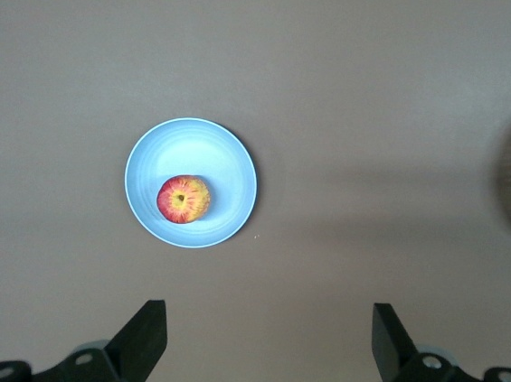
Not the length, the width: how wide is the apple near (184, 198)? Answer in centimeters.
~7.2 cm
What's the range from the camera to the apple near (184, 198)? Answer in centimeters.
~49.6 cm
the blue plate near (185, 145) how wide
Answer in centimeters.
~19.7 cm
